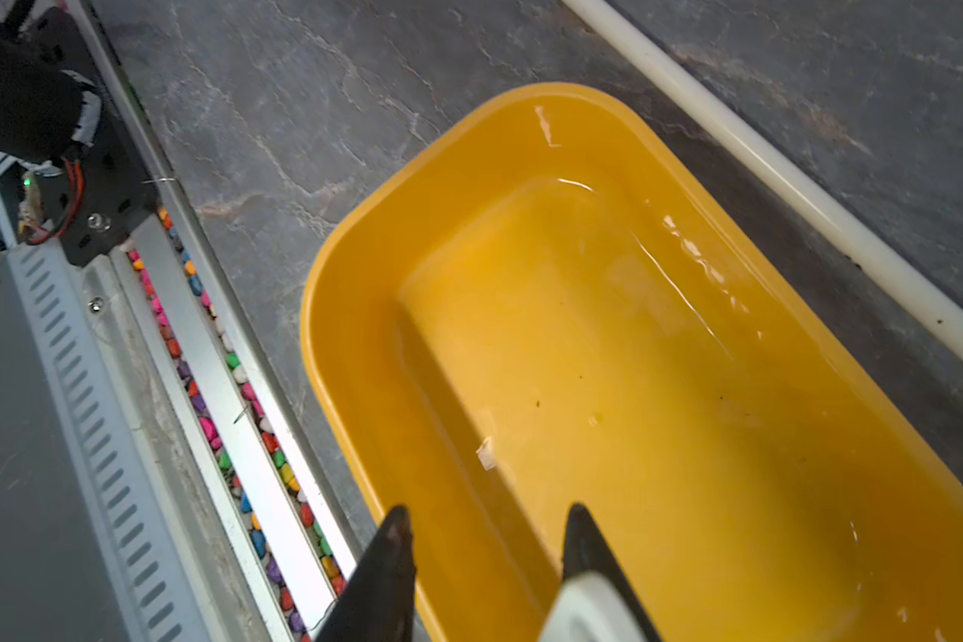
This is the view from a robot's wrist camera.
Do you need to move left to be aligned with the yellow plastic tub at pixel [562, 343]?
no
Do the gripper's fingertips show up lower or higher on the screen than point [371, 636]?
In the picture, the gripper's fingertips appear higher than point [371, 636].
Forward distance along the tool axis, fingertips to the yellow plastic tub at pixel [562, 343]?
5.6 inches from the fingertips.
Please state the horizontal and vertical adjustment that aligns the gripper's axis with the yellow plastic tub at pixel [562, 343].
It's 1.5 inches right and 2.5 inches down in the gripper's frame.
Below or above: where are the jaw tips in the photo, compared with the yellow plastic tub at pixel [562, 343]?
The jaw tips appear below the yellow plastic tub at pixel [562, 343] in the photo.
